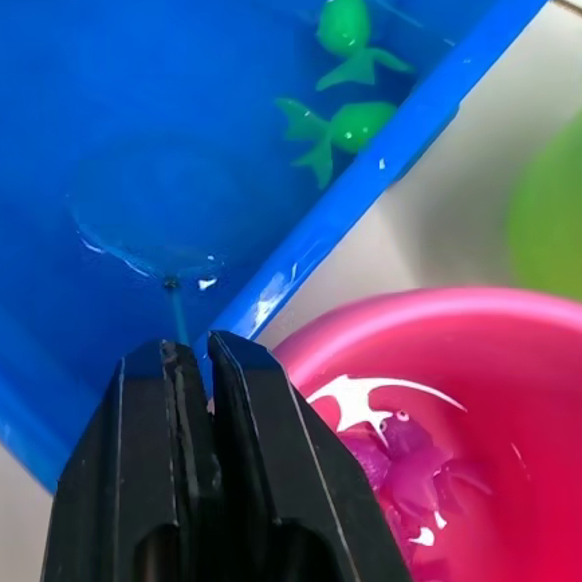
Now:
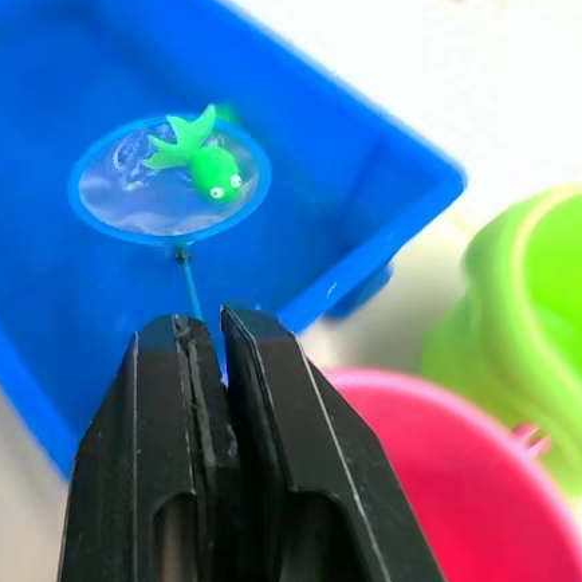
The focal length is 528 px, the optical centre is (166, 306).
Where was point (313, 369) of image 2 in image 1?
on the gripper
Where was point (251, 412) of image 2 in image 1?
on the gripper
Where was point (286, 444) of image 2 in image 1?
on the gripper
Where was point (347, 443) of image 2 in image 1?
on the gripper
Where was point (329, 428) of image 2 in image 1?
on the gripper
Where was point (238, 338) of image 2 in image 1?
on the gripper
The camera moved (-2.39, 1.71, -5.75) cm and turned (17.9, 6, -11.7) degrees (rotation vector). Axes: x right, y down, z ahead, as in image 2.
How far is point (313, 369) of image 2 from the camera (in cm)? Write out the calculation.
Same point in image 1: it moves with the camera, so can't triangulate
Estimated depth ≈ 7.0 cm
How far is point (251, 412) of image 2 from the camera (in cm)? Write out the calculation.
Same point in image 1: it moves with the camera, so can't triangulate
Estimated depth ≈ 6.5 cm
